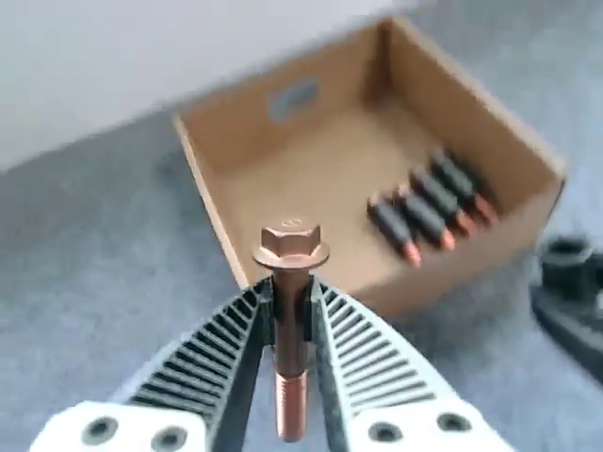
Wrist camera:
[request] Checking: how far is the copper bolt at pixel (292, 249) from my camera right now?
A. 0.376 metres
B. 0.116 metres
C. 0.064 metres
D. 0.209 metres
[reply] B.
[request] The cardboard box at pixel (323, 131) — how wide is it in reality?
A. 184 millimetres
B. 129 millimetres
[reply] A.
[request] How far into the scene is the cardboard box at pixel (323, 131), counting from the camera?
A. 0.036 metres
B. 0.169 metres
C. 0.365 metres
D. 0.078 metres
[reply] C.
